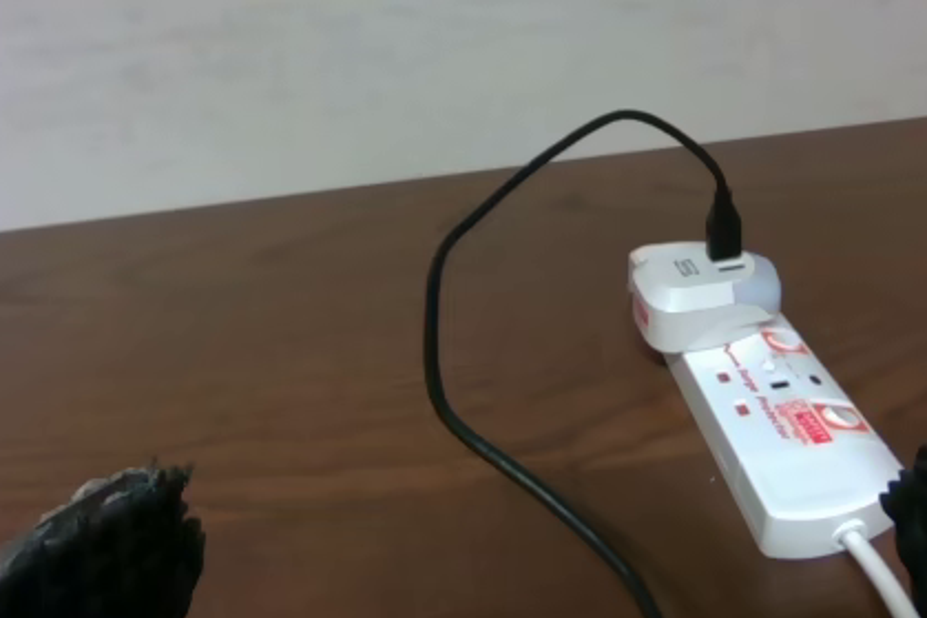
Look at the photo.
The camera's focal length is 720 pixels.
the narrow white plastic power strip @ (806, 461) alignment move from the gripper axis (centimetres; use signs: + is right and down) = (+11.2, +12.0)
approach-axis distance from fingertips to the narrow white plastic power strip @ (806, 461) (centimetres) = 15.6
